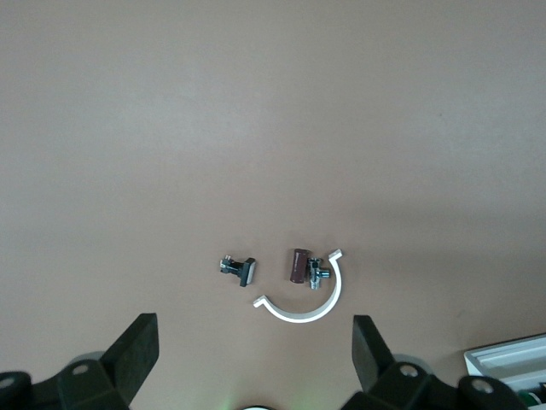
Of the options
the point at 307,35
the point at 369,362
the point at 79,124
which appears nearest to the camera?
the point at 369,362

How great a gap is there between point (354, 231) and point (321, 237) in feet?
0.210

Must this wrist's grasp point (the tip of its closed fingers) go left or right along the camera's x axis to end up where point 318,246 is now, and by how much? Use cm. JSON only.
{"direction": "right", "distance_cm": 9.3}

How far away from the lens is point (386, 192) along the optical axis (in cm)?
61.4

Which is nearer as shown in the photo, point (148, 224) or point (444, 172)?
point (444, 172)

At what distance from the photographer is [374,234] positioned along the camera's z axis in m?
0.628

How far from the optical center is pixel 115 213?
65.6 cm

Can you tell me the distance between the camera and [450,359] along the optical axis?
2.154ft

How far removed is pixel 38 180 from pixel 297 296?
0.566 metres

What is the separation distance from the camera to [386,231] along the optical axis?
2.052 ft

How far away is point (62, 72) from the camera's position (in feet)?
2.032

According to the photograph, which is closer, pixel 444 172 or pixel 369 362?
pixel 369 362

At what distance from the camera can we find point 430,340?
2.142ft

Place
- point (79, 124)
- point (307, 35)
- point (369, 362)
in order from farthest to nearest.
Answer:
point (79, 124), point (307, 35), point (369, 362)

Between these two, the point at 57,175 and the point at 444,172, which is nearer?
the point at 444,172

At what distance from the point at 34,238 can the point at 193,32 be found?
52.3 centimetres

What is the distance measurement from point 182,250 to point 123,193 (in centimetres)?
16.2

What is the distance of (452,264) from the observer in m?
0.627

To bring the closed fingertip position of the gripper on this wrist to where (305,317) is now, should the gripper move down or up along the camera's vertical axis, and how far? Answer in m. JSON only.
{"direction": "down", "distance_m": 0.150}

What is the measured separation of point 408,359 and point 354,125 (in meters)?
0.474

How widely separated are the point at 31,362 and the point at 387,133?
88.7cm

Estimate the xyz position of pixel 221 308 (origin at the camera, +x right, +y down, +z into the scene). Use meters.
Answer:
(-0.111, 0.204, 0.672)

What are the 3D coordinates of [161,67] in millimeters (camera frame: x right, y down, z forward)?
(-211, -261, 607)

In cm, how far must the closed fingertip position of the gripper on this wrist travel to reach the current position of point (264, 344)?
55.7

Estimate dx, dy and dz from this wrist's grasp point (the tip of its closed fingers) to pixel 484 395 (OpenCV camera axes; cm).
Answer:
(6.9, -0.9, -7.1)

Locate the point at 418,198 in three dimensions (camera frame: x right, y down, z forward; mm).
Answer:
(265, -19, 612)

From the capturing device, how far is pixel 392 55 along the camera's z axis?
0.578m
